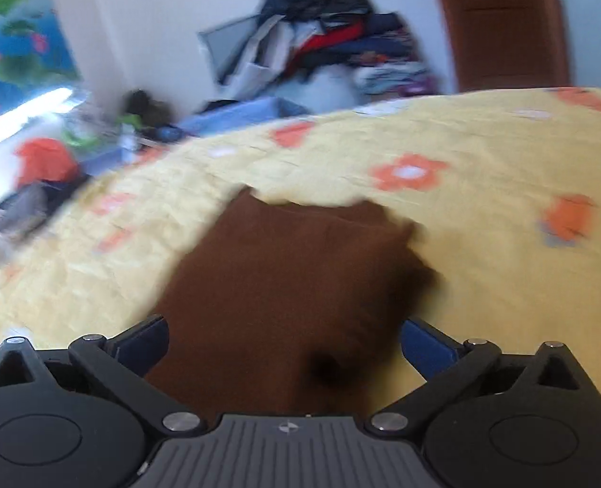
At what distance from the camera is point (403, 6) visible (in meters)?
1.759

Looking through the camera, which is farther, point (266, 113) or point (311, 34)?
point (311, 34)

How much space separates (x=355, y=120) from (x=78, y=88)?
249.2 centimetres

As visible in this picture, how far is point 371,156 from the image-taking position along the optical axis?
47.7cm

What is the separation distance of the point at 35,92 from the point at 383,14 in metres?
2.345

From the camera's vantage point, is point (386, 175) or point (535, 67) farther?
point (535, 67)

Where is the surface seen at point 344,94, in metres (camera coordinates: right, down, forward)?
(0.244, -0.805, 1.778)

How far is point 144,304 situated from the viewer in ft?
1.115

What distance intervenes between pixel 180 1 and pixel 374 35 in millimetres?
1475

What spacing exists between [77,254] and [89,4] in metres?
2.877

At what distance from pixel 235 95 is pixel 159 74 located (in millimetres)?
1063

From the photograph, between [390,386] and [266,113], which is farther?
[266,113]

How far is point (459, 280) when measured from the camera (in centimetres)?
24.6

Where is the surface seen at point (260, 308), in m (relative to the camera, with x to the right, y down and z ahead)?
(-0.027, 0.044, 0.239)

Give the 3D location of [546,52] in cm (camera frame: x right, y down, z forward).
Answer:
(159.1, -120.9, 160.6)

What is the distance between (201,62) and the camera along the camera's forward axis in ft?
7.624

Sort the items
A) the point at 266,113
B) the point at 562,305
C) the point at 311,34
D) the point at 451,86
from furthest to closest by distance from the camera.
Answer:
the point at 451,86, the point at 311,34, the point at 266,113, the point at 562,305

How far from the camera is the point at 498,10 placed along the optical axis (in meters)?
1.575

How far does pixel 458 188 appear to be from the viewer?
0.347 meters

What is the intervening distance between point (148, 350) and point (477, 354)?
0.100 meters

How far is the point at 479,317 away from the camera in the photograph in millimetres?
213

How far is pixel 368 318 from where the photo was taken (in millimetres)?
197

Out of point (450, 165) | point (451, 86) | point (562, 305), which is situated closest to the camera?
point (562, 305)
